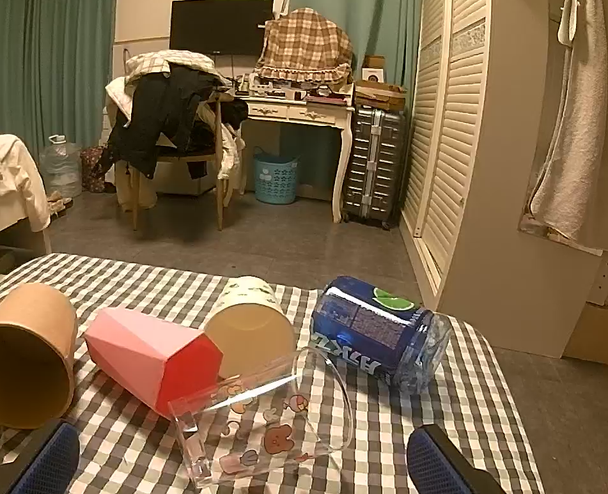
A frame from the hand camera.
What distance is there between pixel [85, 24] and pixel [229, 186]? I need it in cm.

209.6 cm.

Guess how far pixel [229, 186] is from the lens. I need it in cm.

231.1 cm.

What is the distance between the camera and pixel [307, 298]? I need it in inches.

17.2 in.

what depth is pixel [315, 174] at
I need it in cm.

268.2 cm.

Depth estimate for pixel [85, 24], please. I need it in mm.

2602 mm.

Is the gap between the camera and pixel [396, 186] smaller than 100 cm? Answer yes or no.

No.

